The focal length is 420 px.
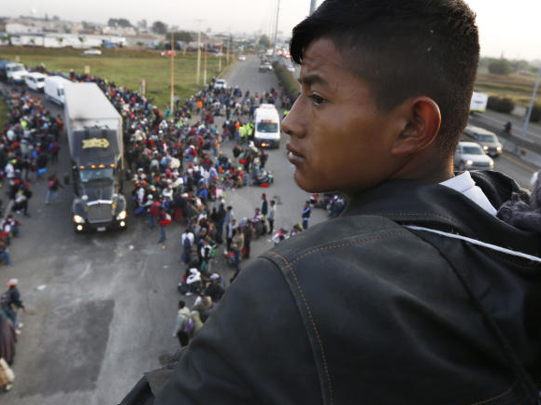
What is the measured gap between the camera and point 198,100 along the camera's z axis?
39.4m

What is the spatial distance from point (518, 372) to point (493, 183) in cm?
102

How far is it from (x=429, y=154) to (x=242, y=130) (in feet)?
90.2

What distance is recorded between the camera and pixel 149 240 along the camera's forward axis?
52.3 ft

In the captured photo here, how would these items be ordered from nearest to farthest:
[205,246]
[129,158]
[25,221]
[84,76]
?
[205,246] → [25,221] → [129,158] → [84,76]

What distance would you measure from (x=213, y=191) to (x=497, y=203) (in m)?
17.3

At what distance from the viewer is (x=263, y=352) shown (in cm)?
99

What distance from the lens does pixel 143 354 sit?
1020 cm

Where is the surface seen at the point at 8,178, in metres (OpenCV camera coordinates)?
(-13.18, -1.20, 20.10)

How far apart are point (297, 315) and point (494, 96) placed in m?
57.0

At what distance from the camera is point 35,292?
12.1m

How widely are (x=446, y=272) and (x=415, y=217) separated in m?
0.18

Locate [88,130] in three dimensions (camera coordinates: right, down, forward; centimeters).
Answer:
(-770, -306, 1713)

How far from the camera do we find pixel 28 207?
58.1 feet

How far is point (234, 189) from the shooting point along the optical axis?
2140 cm

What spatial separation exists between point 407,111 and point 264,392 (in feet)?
3.45

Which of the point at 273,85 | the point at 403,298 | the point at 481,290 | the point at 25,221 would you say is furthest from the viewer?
the point at 273,85

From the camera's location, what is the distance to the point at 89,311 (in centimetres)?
1157

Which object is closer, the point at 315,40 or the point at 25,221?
the point at 315,40

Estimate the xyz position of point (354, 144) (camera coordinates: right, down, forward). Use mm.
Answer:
(291, -207, 1524)

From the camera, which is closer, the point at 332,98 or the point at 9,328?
the point at 332,98

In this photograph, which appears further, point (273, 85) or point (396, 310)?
point (273, 85)

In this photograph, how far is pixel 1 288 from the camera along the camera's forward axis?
40.0 feet
